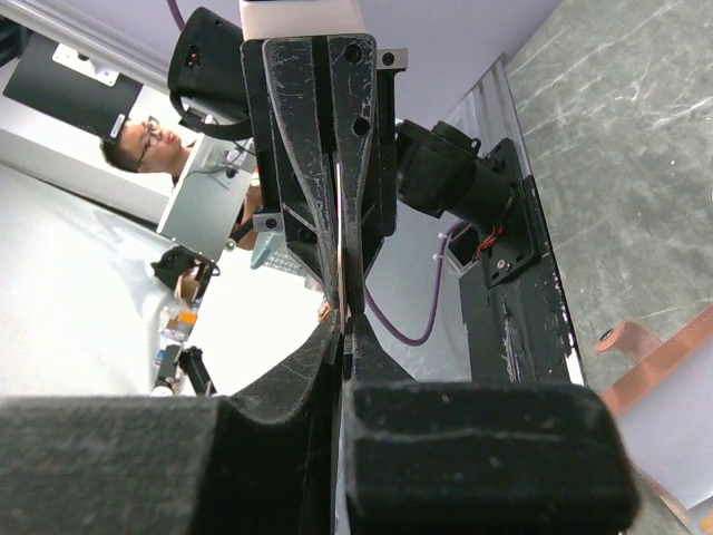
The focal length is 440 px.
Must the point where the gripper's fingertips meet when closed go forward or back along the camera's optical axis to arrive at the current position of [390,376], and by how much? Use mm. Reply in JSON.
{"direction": "back", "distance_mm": 63}

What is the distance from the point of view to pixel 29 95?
2.723ft

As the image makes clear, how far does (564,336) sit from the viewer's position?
0.361 metres

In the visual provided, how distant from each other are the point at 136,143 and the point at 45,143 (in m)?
2.071

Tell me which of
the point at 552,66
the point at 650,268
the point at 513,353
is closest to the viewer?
the point at 650,268

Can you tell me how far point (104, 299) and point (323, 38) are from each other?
3139mm

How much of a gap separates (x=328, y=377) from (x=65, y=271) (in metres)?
3.332

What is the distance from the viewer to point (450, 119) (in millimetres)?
730

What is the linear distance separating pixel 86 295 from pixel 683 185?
320.3cm

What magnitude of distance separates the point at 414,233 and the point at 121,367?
103.91 inches

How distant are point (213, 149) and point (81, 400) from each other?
3.453 feet

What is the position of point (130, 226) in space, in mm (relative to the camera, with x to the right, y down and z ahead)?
(-1696, -272, 3156)

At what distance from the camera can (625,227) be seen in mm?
350

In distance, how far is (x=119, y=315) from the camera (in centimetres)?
281.8

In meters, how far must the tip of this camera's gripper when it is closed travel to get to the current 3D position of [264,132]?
0.113

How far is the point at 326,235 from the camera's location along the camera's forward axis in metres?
0.173

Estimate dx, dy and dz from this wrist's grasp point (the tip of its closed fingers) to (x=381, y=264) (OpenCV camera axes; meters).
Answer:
(0.032, -0.016, 0.618)

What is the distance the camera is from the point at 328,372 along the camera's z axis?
3.56 inches

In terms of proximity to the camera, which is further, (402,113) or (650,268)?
(402,113)

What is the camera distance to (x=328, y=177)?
0.183m

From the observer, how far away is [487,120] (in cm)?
62.1

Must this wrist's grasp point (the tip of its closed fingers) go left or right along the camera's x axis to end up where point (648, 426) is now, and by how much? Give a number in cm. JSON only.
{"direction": "right", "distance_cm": 15.9}

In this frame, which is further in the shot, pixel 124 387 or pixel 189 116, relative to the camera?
pixel 124 387

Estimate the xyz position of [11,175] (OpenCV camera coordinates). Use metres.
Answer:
(-2.395, -0.602, 2.938)

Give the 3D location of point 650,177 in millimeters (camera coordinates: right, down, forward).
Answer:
(228, -69, 347)

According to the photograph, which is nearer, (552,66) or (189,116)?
(189,116)

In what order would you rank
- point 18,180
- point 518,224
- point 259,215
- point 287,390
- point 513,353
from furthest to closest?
point 18,180 → point 518,224 → point 513,353 → point 259,215 → point 287,390
